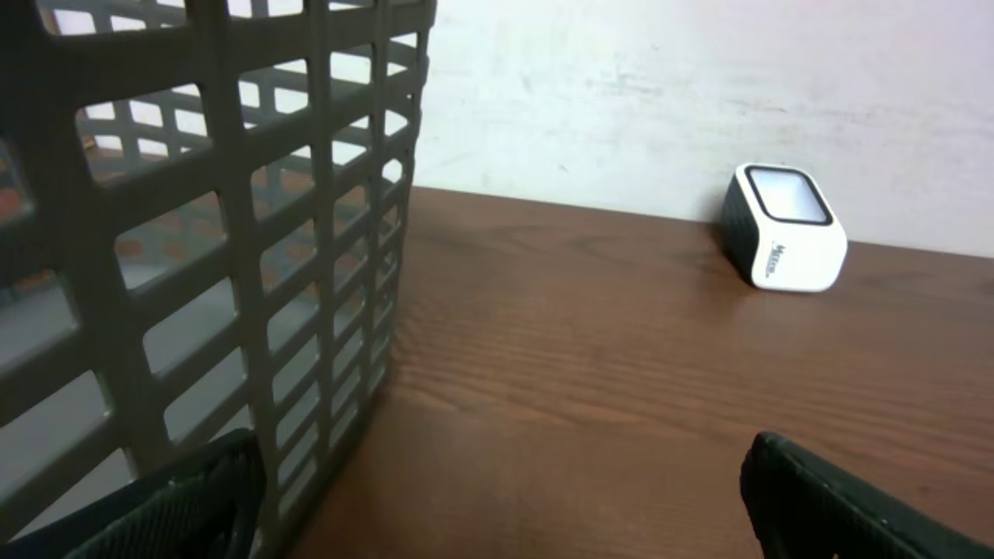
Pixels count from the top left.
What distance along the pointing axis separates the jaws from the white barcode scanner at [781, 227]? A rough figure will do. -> 36cm
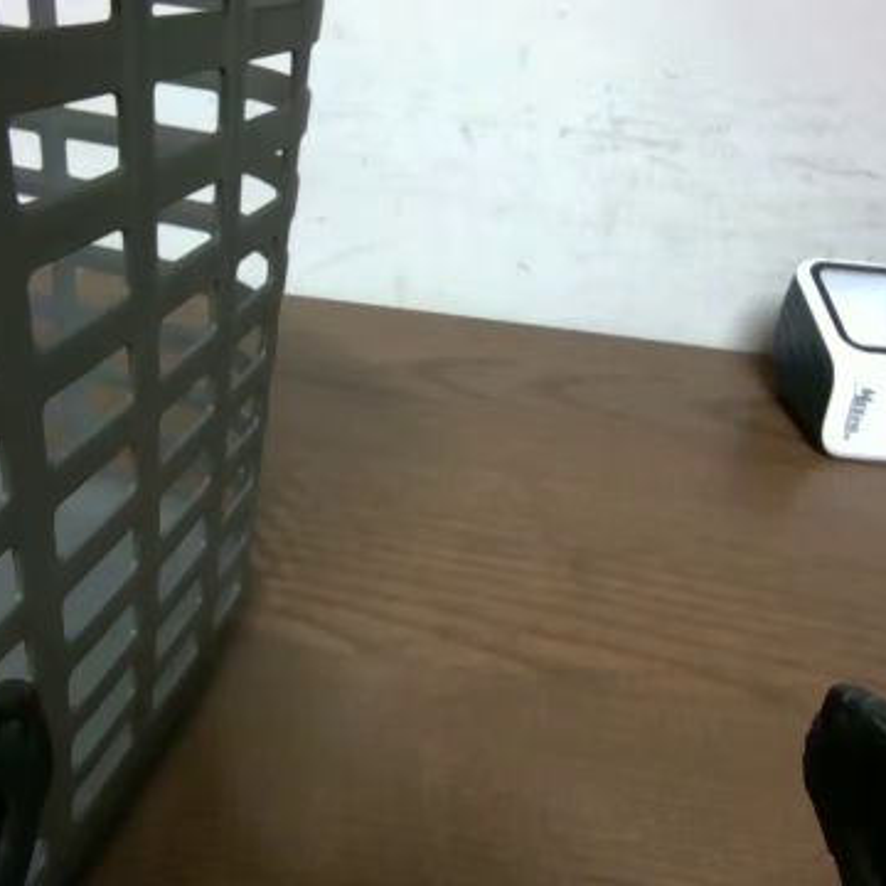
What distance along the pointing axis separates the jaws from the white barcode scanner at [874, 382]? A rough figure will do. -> 35cm
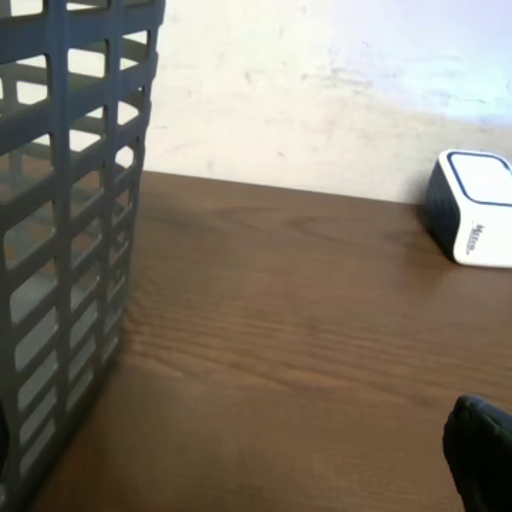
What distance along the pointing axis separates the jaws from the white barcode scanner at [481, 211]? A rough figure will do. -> 36cm
